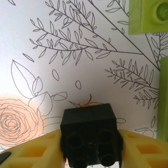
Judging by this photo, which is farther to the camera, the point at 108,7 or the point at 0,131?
the point at 0,131

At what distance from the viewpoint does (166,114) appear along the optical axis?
85 mm

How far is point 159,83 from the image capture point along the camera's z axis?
0.088m

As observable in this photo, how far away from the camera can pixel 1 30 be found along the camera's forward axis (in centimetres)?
7.9

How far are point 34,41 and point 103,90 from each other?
5.2 cm

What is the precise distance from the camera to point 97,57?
84 mm

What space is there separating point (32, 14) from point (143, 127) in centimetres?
10.3

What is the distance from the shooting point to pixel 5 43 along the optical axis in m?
0.081

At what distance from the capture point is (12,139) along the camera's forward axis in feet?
0.331

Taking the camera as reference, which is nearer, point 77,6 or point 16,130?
point 77,6

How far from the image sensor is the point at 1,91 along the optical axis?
0.090 m

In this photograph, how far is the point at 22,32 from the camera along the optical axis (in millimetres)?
79

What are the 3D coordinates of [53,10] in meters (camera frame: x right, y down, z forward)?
(-0.017, -0.041, 0.076)

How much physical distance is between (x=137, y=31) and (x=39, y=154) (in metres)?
0.081

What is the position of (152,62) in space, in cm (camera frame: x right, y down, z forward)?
(4.3, -1.4, 8.4)

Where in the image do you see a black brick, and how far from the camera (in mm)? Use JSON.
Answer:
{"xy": [88, 125], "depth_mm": 77}
